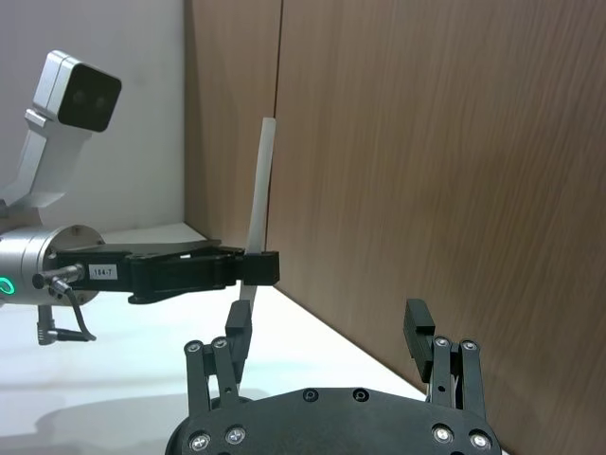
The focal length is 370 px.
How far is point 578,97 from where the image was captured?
312 millimetres

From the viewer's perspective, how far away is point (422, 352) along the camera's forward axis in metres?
0.15

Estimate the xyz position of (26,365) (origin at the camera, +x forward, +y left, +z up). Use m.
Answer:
(0.462, 0.348, -0.173)

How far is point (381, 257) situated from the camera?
506 mm

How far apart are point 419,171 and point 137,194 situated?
2.281 ft

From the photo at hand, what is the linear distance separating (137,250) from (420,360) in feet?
0.56

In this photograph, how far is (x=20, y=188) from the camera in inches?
9.79

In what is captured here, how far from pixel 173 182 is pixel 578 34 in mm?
837

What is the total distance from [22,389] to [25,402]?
2.3 cm

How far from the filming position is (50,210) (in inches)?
30.53

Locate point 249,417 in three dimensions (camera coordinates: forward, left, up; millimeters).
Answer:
(113, 17, -58)

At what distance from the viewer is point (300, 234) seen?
24.72 inches

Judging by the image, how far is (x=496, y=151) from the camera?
36.9cm

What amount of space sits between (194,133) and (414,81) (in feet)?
1.92

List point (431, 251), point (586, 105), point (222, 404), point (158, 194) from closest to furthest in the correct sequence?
point (222, 404)
point (586, 105)
point (431, 251)
point (158, 194)

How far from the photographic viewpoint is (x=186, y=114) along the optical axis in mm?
881

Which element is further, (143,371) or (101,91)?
(143,371)

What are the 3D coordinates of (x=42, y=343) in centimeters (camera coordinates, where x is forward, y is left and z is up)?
(26.4, 18.8, -8.3)

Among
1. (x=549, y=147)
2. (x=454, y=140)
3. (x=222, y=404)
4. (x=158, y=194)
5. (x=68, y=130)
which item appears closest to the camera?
(x=222, y=404)

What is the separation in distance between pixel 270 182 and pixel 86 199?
1.462ft

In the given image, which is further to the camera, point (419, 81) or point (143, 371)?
point (143, 371)

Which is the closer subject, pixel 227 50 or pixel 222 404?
pixel 222 404

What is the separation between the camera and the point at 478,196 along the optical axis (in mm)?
391
